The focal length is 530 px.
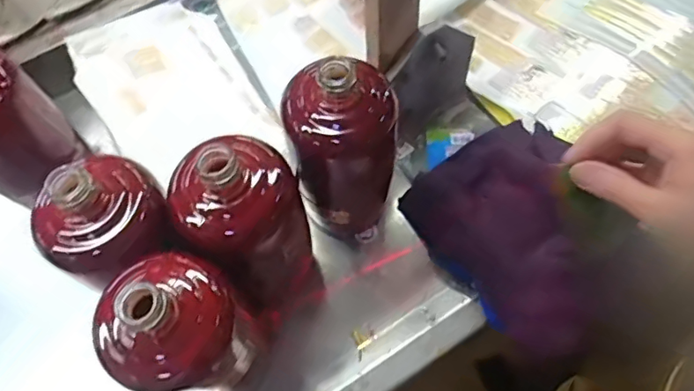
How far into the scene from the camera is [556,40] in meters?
0.57

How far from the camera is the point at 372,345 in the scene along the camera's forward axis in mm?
442

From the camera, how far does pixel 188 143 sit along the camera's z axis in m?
0.53

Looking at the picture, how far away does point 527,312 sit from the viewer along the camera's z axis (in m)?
0.40

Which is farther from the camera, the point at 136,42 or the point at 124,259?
the point at 136,42

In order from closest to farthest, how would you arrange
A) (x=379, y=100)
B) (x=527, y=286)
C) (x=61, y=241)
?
(x=61, y=241), (x=379, y=100), (x=527, y=286)

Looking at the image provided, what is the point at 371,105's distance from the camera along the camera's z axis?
0.37 meters

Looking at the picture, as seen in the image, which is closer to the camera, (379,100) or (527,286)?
(379,100)

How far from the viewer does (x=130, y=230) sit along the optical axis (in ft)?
1.11

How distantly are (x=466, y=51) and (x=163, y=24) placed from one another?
330mm

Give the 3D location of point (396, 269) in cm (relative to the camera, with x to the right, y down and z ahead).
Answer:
(4.5, 6.6, 47.7)

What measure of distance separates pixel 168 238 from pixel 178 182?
1.70 inches

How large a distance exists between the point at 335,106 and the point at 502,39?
0.31m

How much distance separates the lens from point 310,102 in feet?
1.15

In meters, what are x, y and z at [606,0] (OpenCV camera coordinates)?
(0.290, -0.218, 0.590)

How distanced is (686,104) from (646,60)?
0.198ft

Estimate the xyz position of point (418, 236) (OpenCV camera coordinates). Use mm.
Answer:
(66, 38, 488)

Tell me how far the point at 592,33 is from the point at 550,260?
0.28 m

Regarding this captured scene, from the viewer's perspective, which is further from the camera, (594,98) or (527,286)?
(594,98)

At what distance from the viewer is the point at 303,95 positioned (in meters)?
0.35

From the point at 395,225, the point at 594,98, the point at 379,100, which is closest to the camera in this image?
the point at 379,100

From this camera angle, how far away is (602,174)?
36.3cm

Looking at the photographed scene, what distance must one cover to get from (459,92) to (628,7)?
235mm
